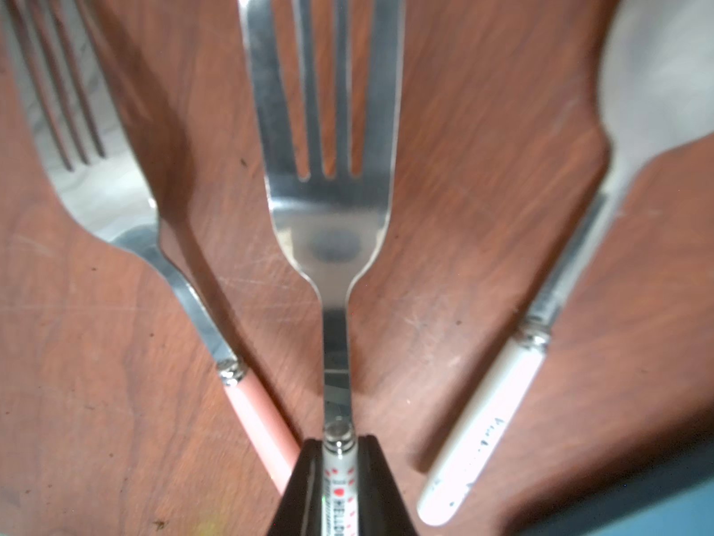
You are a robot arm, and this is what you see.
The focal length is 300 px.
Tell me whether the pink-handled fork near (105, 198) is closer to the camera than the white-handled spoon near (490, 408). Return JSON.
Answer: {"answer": true}
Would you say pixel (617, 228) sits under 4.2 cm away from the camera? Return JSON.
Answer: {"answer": false}
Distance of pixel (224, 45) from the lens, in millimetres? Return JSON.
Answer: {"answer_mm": 60}
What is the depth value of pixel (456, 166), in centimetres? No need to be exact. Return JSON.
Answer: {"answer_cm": 7}
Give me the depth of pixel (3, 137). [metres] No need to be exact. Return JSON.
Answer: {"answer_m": 0.07}
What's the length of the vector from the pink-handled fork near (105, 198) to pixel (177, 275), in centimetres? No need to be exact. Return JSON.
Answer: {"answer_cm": 2}
